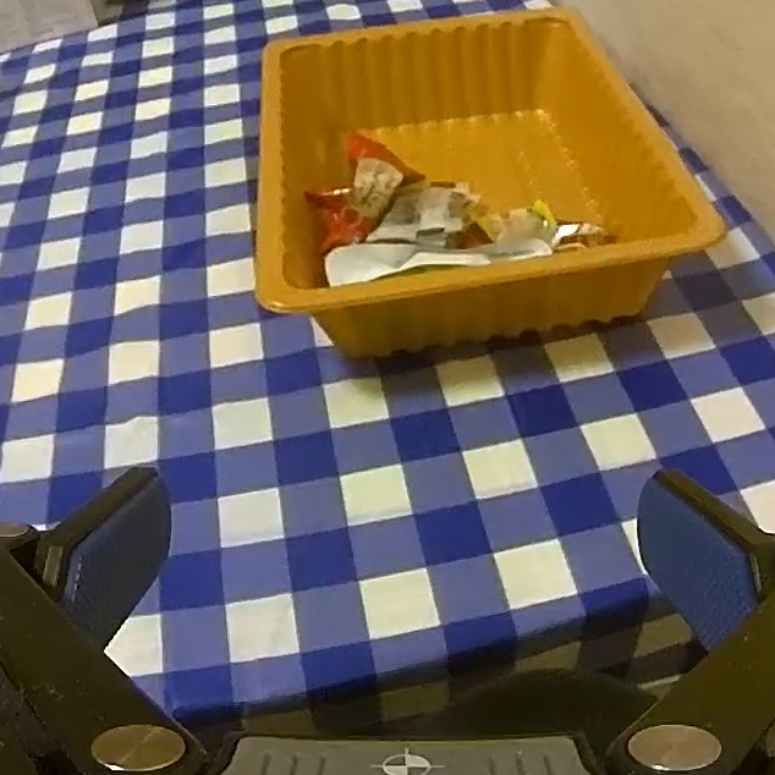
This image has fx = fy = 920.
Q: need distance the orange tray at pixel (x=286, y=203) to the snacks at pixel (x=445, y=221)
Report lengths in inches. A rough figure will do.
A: About 3 inches.
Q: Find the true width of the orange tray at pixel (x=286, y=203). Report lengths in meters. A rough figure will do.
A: About 0.22 meters.
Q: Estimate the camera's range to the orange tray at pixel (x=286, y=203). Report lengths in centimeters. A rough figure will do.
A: About 45 centimeters.
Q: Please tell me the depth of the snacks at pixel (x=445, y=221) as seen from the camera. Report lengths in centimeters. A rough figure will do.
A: About 46 centimeters.
